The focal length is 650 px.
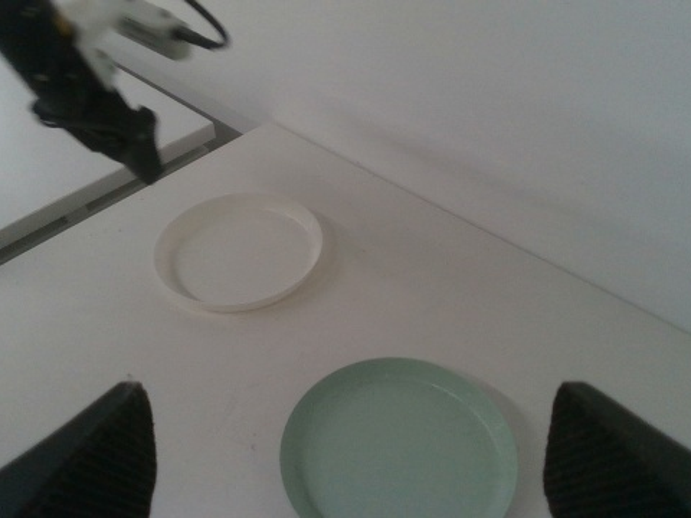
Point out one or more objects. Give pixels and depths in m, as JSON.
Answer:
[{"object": "white bowl", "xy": [239, 252], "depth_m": 0.710}, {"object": "green bowl", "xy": [400, 441], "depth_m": 0.539}]

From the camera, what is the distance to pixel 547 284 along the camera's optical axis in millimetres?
663

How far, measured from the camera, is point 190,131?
892 mm

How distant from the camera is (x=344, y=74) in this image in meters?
0.761

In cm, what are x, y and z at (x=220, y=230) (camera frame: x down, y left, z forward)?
(-3.2, 14.2, 73.7)

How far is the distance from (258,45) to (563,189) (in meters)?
0.448

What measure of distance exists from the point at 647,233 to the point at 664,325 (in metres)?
0.097

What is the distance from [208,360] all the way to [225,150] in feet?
1.122

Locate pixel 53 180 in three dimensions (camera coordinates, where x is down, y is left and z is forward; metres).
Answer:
(-0.100, 0.370, 0.814)

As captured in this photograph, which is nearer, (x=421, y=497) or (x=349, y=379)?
(x=421, y=497)

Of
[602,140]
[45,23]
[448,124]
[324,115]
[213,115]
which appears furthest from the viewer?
[213,115]

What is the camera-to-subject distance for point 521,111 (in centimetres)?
61.1

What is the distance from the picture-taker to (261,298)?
649 millimetres

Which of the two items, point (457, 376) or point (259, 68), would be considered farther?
point (259, 68)

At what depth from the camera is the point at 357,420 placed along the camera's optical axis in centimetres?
55.4

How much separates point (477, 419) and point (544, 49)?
1.039 feet

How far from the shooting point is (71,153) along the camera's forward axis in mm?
857

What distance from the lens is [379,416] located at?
55.7 cm
